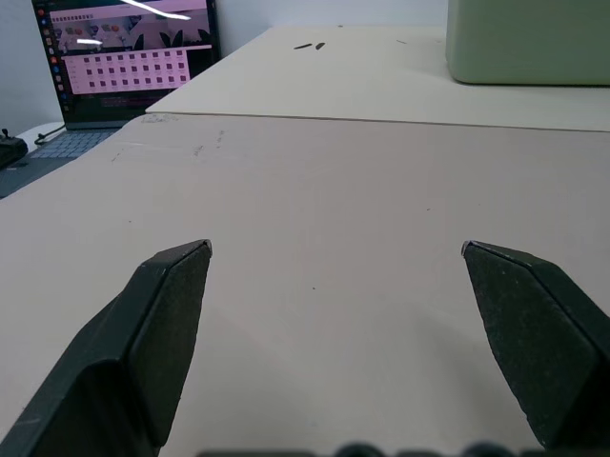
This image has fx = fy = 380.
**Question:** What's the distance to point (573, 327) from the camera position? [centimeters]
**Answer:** 6.3 centimeters

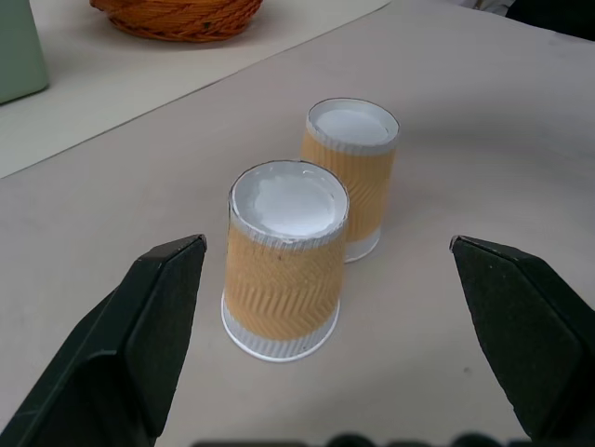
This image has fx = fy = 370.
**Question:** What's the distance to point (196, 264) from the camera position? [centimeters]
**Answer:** 9.4 centimeters

